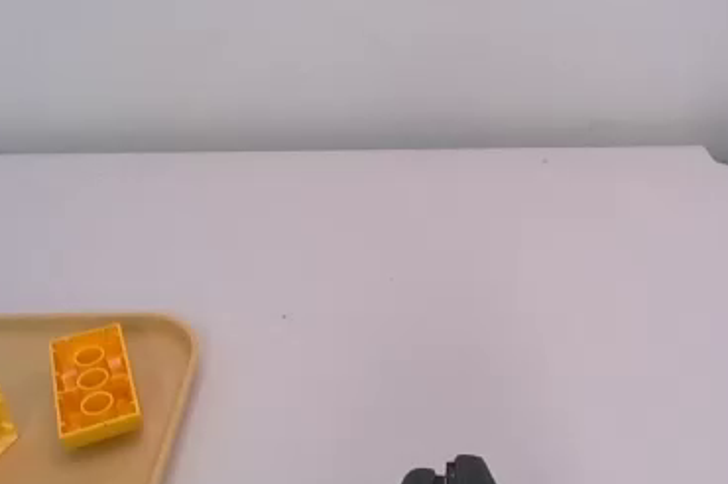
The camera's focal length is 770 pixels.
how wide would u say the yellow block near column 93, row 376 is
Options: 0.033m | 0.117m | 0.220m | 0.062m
0.033m
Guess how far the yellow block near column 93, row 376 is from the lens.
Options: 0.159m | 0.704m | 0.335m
0.335m
